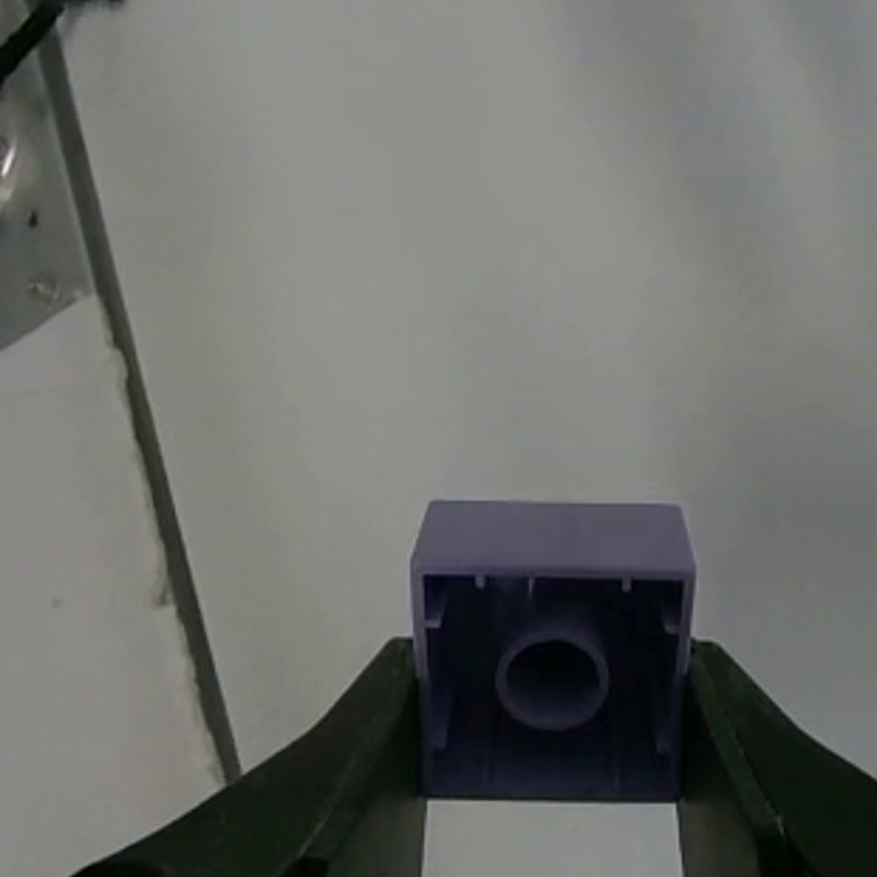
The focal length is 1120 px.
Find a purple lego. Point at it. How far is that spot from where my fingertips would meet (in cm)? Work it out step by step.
Where the fingertips would meet: pixel (554, 668), depth ~ 14.9 cm
Purple lego: pixel (555, 649), depth ~ 13.1 cm
Forward = object depth - fingertip depth = 13.1 - 14.9 = -1.8 cm
Right of the fingertips ~ 0.1 cm
Down from the fingertips ~ -0.5 cm
Total distance = sqrt(forward**2 + right**2 + down**2) = sqrt((-1.8)**2 + 0.1**2 + (-0.5)**2) = 1.9 cm
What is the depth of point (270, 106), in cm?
40.3
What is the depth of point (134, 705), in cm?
42.2
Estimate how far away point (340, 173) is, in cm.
38.9
